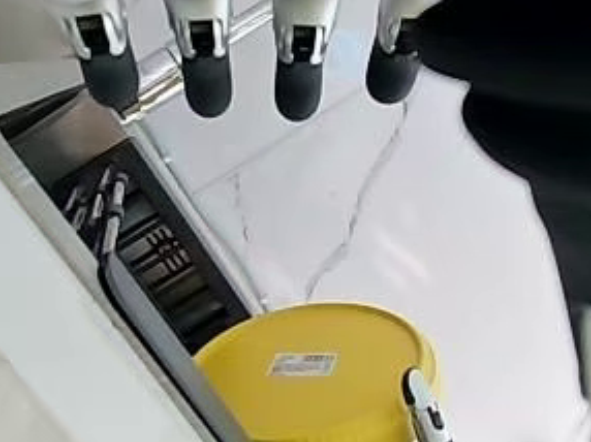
- In this picture, how far from the camera is the surface at (424, 432), in cm? Number only.
= 37.0
- How much extra distance from the camera does the surface at (189, 11) have compared with the surface at (432, 60), in cm? Number only.
= 9.3
- How far does the surface at (432, 60) sit from the surface at (7, 381), in cm? Number only.
= 15.0
- Estimate the distance from the camera to the surface at (298, 60). Measure in cm. Number only.
= 19.1
- does the surface at (300, 129) sit closer to the lens than the surface at (7, 381) does
True or false?
= false
- Find the real distance, not the image one, between the surface at (300, 129) and the surface at (189, 11). Measure in cm. Number only.
= 59.4
- does the surface at (253, 124) exceed 100 cm in distance from the camera
True or false?
= false
